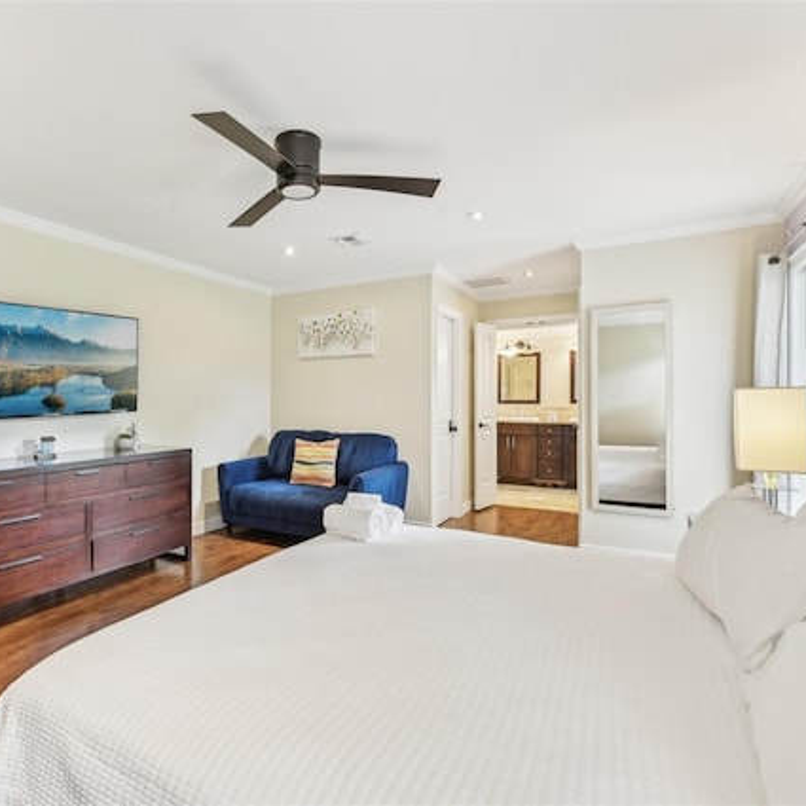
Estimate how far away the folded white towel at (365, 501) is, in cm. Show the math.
Edge pixels: (344, 499), (383, 502)
Physical span ≈ 18.3 cm
Span in pixels = √((383 − 344)² + (502 − 499)²) = 39 px
Focal length ≈ 540 px
Distance from the camera = focal length × physical span ÷ span in pixels = 540 × 18.3 ÷ 39 = 253.4 cm
